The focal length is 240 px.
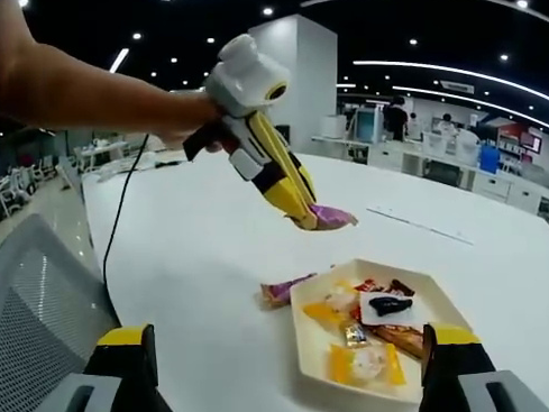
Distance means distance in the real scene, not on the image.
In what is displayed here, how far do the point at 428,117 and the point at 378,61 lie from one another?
7.522ft

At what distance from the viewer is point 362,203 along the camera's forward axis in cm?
62.4

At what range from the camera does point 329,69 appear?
3.020m

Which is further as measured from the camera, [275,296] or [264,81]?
[275,296]

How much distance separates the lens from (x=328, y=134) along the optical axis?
2.728m

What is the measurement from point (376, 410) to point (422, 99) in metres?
6.943

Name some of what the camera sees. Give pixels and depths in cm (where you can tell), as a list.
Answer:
- grey mesh chair (15, 319)
- purple candy (335, 217): 25.2 cm
- tray (313, 355): 20.0 cm

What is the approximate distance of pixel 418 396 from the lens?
0.130 metres

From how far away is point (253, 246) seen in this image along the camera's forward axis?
0.419 meters

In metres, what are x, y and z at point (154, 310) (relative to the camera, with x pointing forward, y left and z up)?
(0.259, 0.160, -0.132)

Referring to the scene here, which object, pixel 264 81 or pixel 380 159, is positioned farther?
pixel 380 159

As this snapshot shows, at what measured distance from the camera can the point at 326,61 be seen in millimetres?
2930

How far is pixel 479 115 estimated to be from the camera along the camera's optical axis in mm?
4177

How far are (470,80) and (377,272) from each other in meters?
6.113

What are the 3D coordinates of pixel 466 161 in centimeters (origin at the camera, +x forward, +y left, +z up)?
(177.2, -190.8, 49.8)

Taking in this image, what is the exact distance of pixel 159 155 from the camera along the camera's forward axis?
1538mm

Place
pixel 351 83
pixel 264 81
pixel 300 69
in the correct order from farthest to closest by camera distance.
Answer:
1. pixel 351 83
2. pixel 300 69
3. pixel 264 81

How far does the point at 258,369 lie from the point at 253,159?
0.208 metres
